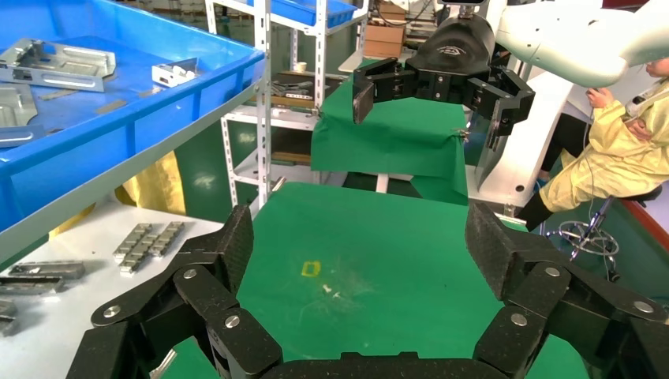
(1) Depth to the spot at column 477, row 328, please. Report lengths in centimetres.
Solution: The depth is 47.8 cm.
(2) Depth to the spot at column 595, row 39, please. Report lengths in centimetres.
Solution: The depth is 44.0 cm.
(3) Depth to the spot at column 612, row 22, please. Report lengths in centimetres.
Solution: The depth is 43.4 cm.
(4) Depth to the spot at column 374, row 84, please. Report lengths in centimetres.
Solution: The depth is 31.3 cm.
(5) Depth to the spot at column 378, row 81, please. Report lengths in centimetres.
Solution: The depth is 31.3 cm.
